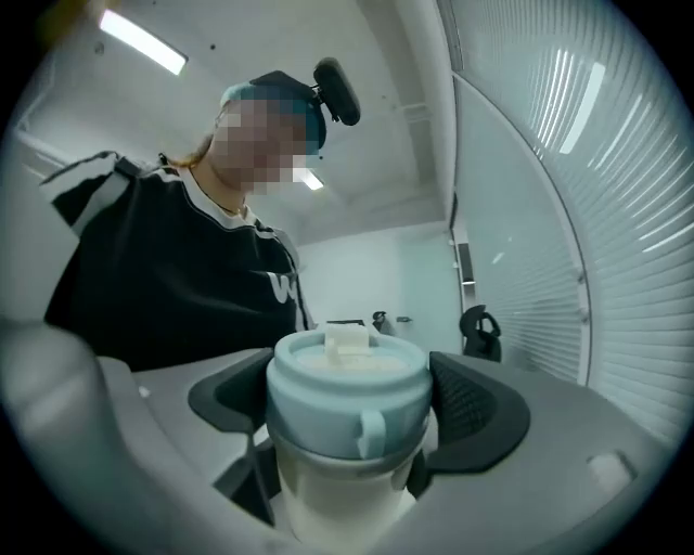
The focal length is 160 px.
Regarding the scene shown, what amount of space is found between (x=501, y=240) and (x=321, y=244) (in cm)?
306.6

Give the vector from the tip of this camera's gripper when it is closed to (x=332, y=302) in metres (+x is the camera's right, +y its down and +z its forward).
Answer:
(-0.332, 0.490, 2.826)

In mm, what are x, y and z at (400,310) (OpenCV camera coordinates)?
(734, 558, 2350)

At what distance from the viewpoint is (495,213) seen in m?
0.699

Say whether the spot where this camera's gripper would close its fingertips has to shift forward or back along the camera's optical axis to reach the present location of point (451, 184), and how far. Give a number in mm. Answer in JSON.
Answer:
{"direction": "forward", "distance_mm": 1371}

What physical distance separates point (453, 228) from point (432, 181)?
3.357 ft

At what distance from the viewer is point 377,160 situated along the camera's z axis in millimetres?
2372

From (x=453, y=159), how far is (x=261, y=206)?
10.370 feet

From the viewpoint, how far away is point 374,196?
3023 millimetres

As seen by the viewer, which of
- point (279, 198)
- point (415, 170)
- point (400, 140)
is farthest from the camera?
point (279, 198)

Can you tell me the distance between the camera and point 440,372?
0.069 m

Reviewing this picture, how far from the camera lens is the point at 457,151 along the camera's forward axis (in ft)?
3.426

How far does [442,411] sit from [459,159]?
1.684 meters

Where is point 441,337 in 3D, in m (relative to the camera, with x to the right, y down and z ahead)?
(1.236, 0.883, 1.995)

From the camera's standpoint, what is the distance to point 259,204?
2808mm

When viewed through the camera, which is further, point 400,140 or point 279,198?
point 279,198

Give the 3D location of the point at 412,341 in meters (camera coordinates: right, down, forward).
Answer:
(0.878, 0.989, 2.172)

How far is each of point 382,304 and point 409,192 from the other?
2023 millimetres

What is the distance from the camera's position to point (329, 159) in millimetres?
2343

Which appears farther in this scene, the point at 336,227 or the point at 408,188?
the point at 336,227

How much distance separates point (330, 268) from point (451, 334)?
7.564 ft

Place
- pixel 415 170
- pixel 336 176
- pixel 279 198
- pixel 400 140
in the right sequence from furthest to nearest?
pixel 279 198 → pixel 336 176 → pixel 415 170 → pixel 400 140

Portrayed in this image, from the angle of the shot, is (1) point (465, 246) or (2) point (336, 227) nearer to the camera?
(1) point (465, 246)

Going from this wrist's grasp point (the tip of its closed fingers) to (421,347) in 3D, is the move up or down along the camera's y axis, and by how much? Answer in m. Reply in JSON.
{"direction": "down", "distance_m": 0.996}

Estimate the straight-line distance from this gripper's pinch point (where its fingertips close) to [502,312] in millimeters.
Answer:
1052

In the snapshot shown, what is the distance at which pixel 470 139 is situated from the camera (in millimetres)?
729

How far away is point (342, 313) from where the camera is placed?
110.20 inches
